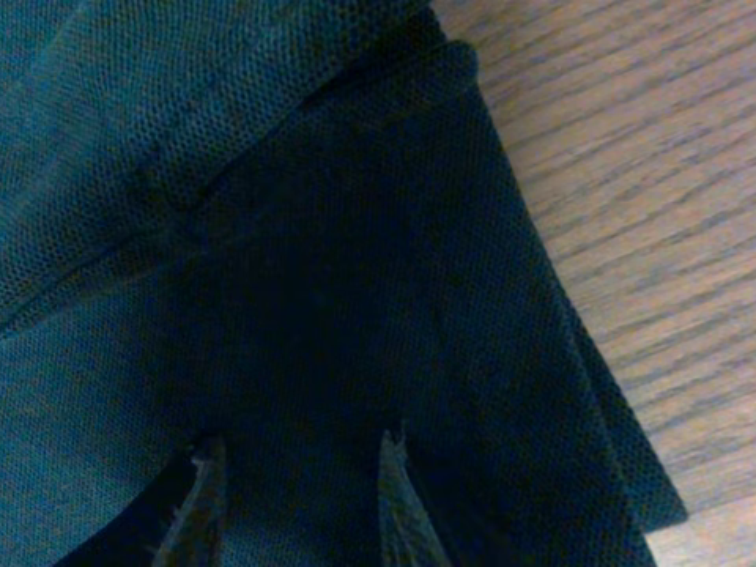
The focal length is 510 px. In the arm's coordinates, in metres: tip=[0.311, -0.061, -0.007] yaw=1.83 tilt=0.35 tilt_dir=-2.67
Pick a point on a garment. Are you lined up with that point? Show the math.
Garment: at (170, 233)
Spot straight below the gripper: (304, 459)
Error right in the image ≈ -0.025 m
Error up in the image ≈ 0.043 m
Image right, in the arm's axes = (cos(yaw), sin(yaw)) = (cos(1.83), sin(1.83)) = (-0.256, 0.967)
Image up, in the arm's axes = (-sin(yaw), cos(yaw)) = (-0.967, -0.256)
Move = error right × image right + error up × image up = -0.025 × (-0.256, 0.967) + 0.043 × (-0.967, -0.256) = (-0.035, -0.035) m
New position = tip + move = (0.311, -0.061) + (-0.035, -0.035) = (0.276, -0.096) m
Length of the move = √((-0.035)² + (-0.035)²) = 0.049 m
Lined up (within 0.02 m)? 0.049 ≥ 0.02, so no
